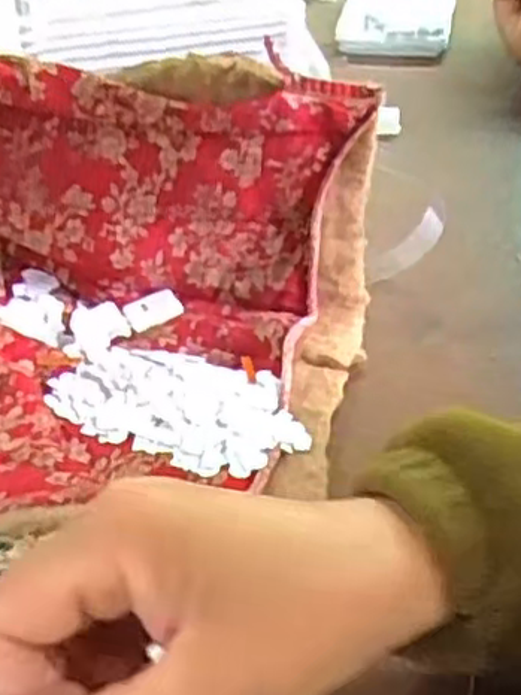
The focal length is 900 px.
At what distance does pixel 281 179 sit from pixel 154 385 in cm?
11.5

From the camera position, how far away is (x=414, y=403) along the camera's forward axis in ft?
1.443

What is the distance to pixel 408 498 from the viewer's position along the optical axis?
250mm

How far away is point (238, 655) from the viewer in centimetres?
21.6

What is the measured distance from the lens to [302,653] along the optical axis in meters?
0.218

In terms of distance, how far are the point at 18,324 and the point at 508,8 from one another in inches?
18.62

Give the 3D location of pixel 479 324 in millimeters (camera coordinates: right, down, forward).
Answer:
(120, -12, 490)

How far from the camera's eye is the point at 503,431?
262 millimetres

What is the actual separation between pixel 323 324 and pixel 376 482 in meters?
0.225

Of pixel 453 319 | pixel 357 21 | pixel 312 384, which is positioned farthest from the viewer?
pixel 357 21

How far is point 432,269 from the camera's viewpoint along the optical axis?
526 millimetres

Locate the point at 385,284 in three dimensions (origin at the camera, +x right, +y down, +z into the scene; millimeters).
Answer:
(72, -35, 523)

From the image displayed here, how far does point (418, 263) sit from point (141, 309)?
0.524 ft

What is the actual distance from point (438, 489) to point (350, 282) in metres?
0.245

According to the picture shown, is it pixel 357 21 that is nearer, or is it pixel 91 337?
pixel 91 337

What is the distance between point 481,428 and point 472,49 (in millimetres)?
559

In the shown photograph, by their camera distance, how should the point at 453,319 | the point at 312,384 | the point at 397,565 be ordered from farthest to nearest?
the point at 453,319 > the point at 312,384 > the point at 397,565

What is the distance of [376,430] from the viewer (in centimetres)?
42.4

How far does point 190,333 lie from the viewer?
18.66 inches

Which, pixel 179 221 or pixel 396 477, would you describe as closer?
pixel 396 477

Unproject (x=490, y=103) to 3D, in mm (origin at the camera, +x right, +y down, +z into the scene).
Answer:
(176, -181, 708)

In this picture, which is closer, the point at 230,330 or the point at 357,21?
the point at 230,330

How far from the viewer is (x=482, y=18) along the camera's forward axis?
30.06 inches
